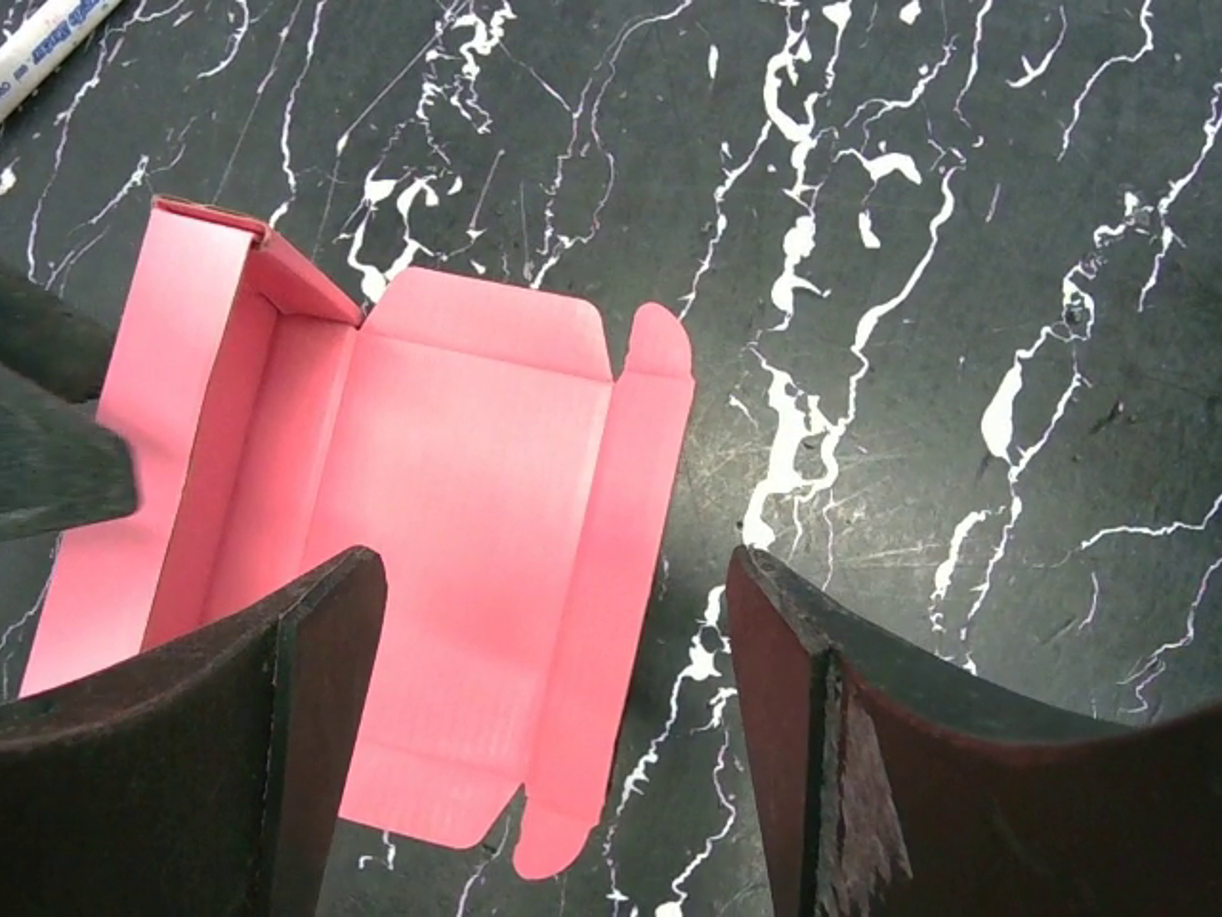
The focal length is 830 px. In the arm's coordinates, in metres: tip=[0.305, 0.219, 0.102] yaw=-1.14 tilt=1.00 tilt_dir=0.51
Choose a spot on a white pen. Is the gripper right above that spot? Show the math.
White pen: pixel (4, 81)
Where the gripper would land: (601, 566)
Error right in the picture ≈ -0.186 m
Error up in the picture ≈ 0.153 m
Picture right, in the arm's axes = (cos(yaw), sin(yaw)) = (cos(-1.14), sin(-1.14)) = (0.418, -0.909)
Picture up, in the arm's axes = (-sin(yaw), cos(yaw)) = (0.909, 0.418)
Move = error right · picture right + error up · picture up = -0.186 · (0.418, -0.909) + 0.153 · (0.909, 0.418) = (0.061, 0.233) m
Target = tip + move = (0.305, 0.219) + (0.061, 0.233) = (0.366, 0.452) m
Distance to move = √(0.061² + 0.233²) = 0.241 m
Lined up (within 0.02 m)? 0.241 ≥ 0.02, so no
